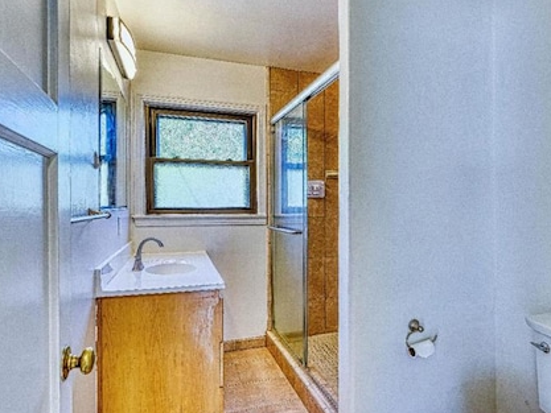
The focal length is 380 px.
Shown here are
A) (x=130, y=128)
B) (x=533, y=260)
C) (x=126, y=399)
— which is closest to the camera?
(x=533, y=260)

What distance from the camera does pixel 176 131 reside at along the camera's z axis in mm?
2988

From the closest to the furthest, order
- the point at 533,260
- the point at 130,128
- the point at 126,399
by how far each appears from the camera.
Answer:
the point at 533,260, the point at 126,399, the point at 130,128

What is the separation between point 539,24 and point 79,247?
6.45 feet

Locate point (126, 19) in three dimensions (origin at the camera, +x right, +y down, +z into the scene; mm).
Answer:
(-916, -1167, 2346)

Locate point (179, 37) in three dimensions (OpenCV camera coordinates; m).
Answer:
(-0.66, -1.17, 2.59)

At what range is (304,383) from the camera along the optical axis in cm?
229

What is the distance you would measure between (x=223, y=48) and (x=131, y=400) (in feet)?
7.40

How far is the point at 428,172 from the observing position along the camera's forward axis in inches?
61.7

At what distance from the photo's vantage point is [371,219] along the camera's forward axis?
1.50 m

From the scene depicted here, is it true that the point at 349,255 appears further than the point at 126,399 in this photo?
No

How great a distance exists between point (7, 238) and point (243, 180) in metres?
2.65

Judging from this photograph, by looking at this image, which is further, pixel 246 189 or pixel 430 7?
pixel 246 189

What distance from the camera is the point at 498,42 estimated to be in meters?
1.60

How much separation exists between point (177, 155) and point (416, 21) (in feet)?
6.66

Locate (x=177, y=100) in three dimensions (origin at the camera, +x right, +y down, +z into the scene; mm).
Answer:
(-736, -814, 2902)

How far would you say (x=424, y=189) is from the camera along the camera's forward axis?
5.13 ft

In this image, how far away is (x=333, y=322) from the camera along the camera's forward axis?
9.91 ft

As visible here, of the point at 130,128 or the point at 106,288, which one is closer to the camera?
the point at 106,288

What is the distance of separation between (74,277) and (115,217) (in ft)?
3.55

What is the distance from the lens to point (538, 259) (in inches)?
57.5

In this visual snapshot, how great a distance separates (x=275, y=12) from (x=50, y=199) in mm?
1937

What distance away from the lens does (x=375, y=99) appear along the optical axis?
149 centimetres
